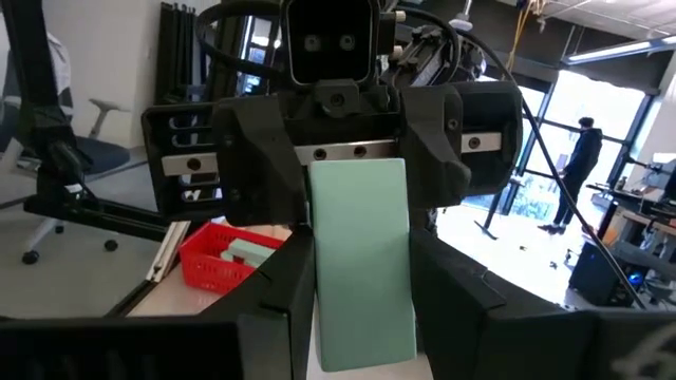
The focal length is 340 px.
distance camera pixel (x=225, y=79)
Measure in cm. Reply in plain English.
I'd estimate 50.6 centimeters.

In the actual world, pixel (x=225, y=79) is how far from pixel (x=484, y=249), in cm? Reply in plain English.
Estimated: 361.8 centimeters.

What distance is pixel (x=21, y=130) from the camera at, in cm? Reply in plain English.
Its depth is about 52.1 centimeters.

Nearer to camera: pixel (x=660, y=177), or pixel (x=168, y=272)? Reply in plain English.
That's pixel (x=168, y=272).

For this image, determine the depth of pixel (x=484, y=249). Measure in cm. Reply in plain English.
It's about 358.0 centimeters away.

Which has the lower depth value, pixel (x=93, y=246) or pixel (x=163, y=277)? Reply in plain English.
Pixel (x=163, y=277) is closer.

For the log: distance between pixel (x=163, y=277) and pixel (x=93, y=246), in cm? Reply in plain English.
About 179.0 centimeters, straight-line.

